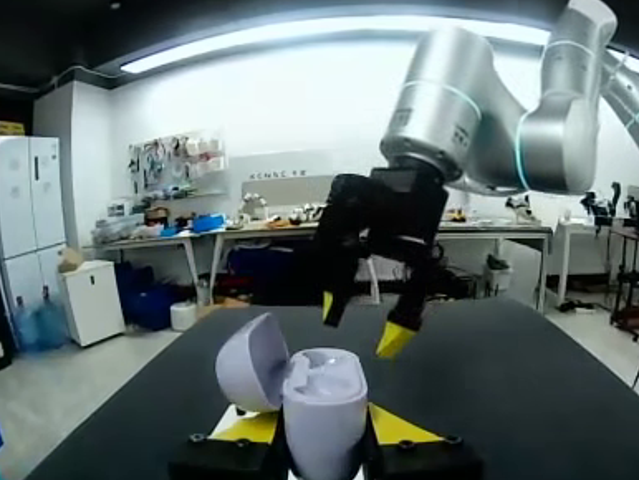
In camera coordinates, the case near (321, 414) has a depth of 0.08m.
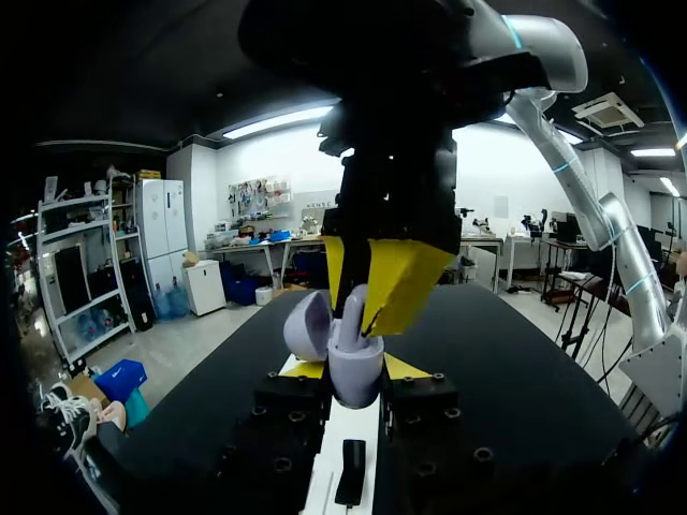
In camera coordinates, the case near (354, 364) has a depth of 0.08m.
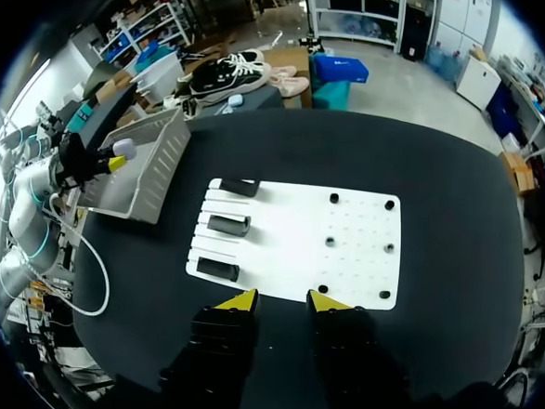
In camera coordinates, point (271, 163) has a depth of 0.32m.
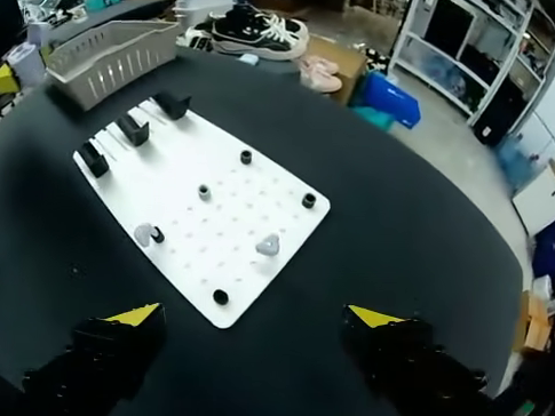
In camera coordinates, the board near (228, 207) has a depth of 0.22m.
